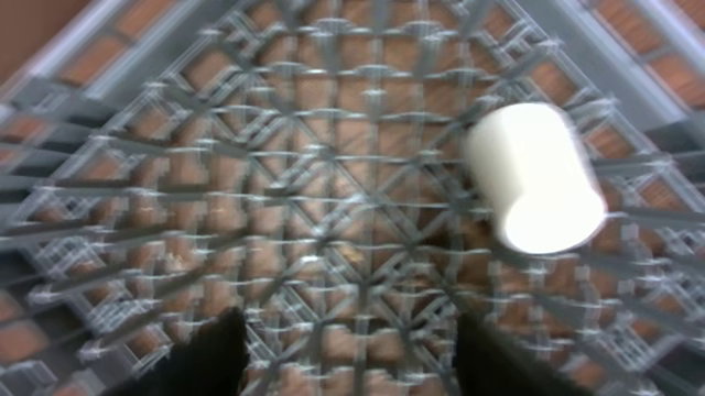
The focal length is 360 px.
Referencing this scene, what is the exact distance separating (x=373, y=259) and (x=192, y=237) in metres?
0.165

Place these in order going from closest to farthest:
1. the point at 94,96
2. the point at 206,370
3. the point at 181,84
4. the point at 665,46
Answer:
the point at 206,370, the point at 665,46, the point at 94,96, the point at 181,84

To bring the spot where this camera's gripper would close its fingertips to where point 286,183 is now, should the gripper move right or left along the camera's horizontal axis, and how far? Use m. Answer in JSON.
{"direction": "left", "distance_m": 0.054}

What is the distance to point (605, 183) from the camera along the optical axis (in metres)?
0.305

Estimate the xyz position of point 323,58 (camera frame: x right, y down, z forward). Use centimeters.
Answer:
(-2.3, -12.1, 31.4)

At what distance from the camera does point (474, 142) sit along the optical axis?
260mm

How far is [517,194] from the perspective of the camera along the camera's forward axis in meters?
0.211

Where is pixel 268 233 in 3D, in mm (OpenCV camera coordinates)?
(-72, 33, 319)

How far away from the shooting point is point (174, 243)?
326mm

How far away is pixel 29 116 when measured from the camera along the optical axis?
254mm

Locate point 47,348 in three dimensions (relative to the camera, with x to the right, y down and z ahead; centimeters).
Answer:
(-23.5, 11.8, 27.7)

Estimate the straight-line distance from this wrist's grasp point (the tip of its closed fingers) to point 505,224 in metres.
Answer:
0.156

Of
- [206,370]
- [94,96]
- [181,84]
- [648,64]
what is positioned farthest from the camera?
[181,84]

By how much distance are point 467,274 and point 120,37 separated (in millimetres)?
330

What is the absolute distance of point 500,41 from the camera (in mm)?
303

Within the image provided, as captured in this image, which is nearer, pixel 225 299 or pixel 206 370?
pixel 206 370

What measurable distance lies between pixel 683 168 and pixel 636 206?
4.7cm

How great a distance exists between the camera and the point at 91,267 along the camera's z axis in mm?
324

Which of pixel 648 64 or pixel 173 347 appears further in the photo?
pixel 173 347

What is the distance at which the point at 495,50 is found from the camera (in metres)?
0.304

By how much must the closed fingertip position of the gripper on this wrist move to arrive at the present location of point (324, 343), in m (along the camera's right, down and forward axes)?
(-0.022, 0.096, 0.222)

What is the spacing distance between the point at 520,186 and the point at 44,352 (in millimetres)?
363

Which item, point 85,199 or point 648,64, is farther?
point 85,199

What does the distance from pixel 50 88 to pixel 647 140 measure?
46.0 centimetres

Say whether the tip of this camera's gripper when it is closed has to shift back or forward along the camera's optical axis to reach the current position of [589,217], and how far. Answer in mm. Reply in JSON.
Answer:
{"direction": "forward", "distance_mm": 113}

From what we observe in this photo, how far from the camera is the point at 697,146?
262 millimetres

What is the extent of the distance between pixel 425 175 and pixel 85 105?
0.281m
